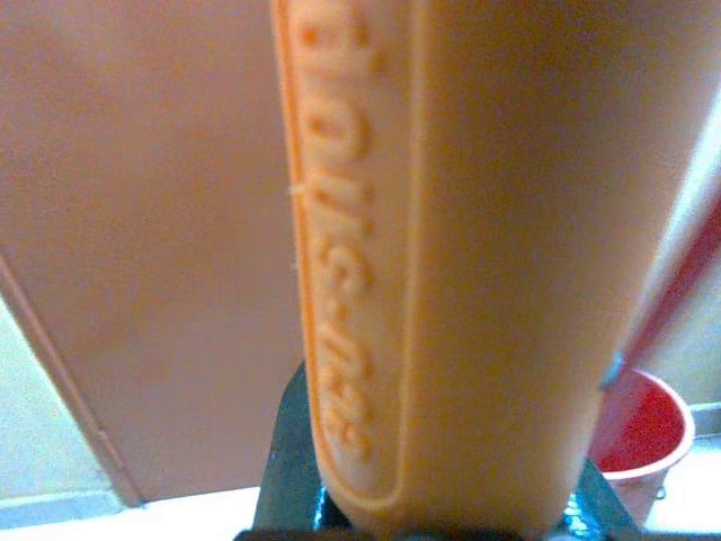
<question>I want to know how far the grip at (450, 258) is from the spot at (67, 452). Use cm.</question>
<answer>Roughly 118.0cm.</answer>
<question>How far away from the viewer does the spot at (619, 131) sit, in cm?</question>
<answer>Roughly 4.2cm.</answer>
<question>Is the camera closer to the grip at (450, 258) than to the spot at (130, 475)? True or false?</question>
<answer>True.</answer>
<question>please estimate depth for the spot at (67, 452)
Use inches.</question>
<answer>Roughly 37.9in.</answer>
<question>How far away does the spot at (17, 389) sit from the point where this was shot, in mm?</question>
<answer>Roughly 874mm.</answer>
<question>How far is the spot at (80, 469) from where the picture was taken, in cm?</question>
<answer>Roughly 99.0cm.</answer>
